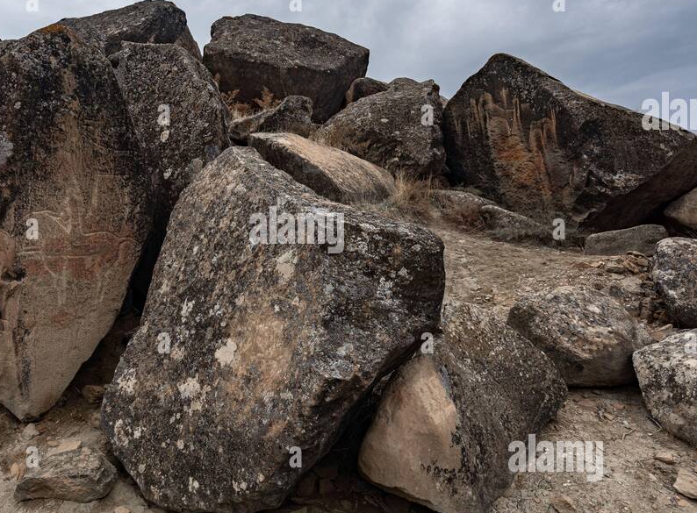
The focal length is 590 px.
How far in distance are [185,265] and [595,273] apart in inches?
173

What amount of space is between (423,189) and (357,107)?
211cm

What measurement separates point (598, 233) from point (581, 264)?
1497 millimetres

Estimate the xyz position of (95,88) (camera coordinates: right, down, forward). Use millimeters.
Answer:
(-1838, -1223, 4134)

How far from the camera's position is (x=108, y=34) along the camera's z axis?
10115mm

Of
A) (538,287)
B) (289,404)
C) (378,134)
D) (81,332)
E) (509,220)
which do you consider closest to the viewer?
(289,404)

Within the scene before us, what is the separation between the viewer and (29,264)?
3818mm

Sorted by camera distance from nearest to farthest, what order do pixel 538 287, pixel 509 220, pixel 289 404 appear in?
pixel 289 404, pixel 538 287, pixel 509 220

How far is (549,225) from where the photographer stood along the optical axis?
27.2ft

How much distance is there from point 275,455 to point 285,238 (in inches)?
45.7

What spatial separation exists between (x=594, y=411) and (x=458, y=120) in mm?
6277

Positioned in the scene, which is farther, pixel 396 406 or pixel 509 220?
pixel 509 220

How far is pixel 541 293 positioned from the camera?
5.53 m

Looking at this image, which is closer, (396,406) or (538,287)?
(396,406)

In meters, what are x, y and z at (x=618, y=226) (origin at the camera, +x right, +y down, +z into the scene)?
(3.80, -0.42, 8.71)

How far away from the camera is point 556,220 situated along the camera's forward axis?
27.4 feet

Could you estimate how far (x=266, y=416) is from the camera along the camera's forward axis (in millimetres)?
2804

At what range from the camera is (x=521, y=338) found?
423 centimetres

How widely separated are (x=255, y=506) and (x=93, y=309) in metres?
2.05

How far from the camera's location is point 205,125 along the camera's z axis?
17.0 feet

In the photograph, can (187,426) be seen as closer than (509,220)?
Yes

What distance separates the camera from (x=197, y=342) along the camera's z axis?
3.29 m

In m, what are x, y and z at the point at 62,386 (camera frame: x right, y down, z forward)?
(-2.03, 0.92, 3.98)
